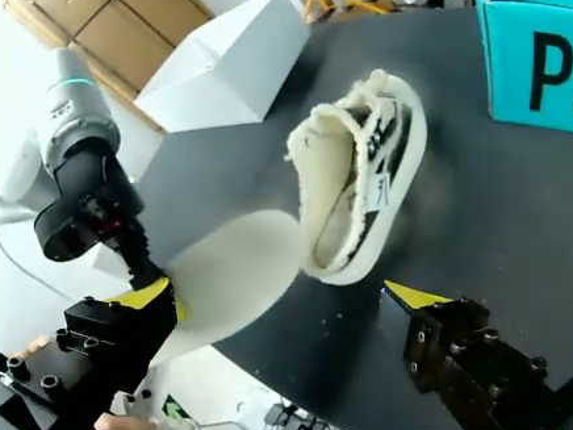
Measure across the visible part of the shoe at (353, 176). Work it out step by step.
Physical size ~ 12.7 cm
Edges: (288, 148), (403, 198)
Size in pixels = sqrt((403 - 288)**2 + (198 - 148)**2) = 125 px
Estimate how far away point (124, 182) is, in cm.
22.0
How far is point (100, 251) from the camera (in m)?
1.006
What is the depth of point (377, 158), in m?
0.238
